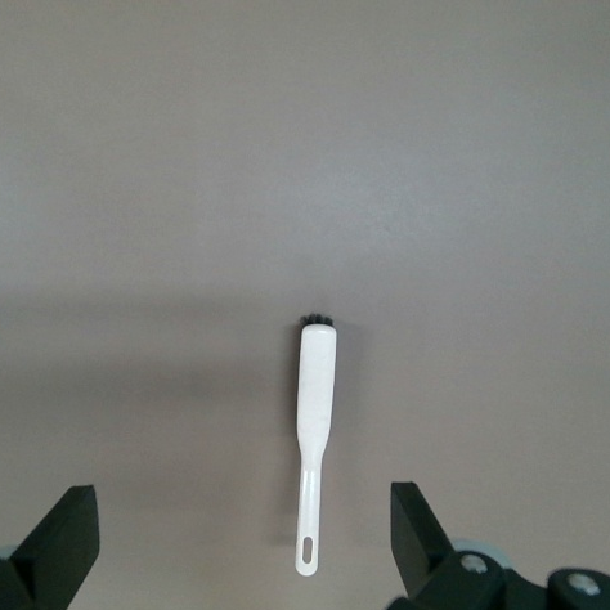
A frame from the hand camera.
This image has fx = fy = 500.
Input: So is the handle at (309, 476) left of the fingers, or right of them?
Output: Right
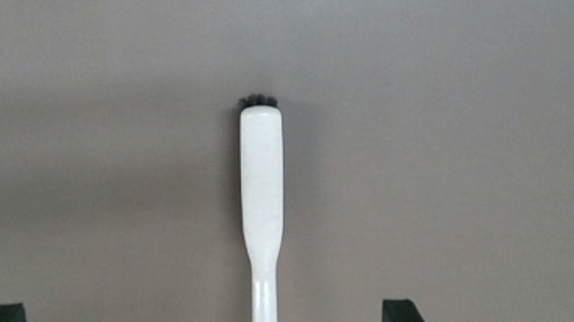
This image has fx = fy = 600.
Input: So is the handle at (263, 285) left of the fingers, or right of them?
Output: Right
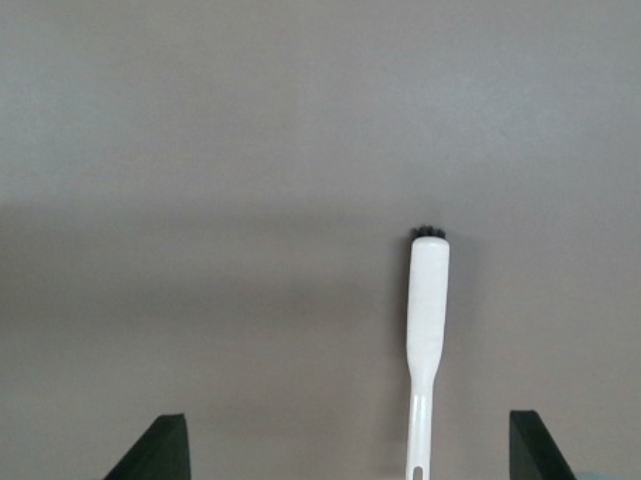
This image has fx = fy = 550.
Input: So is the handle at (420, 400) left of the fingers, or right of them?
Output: Right
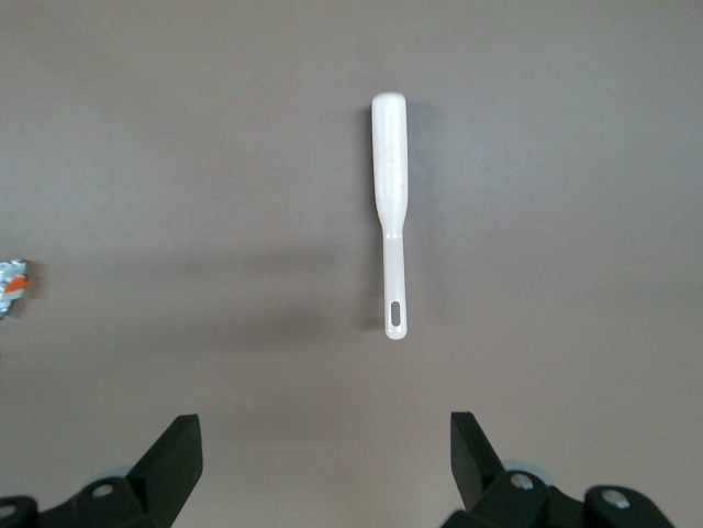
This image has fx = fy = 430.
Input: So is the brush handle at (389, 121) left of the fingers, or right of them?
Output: Right
